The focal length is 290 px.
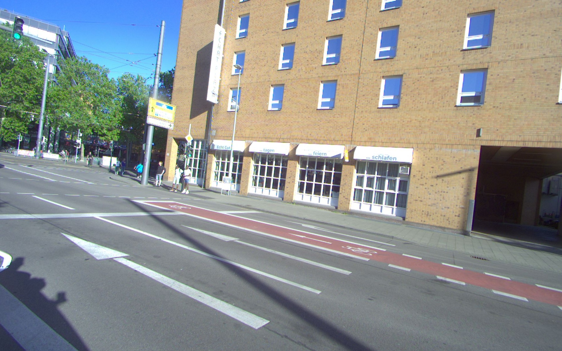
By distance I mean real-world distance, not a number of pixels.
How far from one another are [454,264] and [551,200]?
31.4 m

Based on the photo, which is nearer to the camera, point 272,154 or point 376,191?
point 376,191

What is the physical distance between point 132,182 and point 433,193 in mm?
19971

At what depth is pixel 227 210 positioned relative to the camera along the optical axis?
13.5 m

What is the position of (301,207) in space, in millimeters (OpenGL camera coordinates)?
(1180, -1431, -17941)

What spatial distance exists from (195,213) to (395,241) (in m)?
7.66

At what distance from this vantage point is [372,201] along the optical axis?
16712mm

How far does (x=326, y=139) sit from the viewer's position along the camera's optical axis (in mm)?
18207

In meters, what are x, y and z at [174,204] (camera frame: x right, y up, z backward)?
(-4.78, -0.90, -12.82)

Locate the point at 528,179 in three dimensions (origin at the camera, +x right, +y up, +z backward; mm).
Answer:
(21866, 307, -25672)

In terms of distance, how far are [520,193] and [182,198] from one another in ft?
93.9

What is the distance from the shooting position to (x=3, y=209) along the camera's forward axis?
7.09 meters

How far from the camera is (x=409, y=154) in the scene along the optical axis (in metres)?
15.4

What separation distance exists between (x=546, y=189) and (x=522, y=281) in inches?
1195

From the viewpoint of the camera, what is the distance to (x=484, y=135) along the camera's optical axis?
13.9 metres

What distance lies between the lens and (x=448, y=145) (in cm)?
1471

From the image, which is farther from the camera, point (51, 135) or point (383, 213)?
point (51, 135)

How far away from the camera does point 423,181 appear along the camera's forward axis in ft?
50.0

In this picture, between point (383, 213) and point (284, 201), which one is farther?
point (284, 201)

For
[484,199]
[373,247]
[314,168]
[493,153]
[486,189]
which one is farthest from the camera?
[486,189]

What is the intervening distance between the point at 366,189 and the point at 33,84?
190 feet

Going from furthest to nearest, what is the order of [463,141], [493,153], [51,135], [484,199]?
[51,135] → [484,199] → [493,153] → [463,141]

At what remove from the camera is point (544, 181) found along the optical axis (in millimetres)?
29137
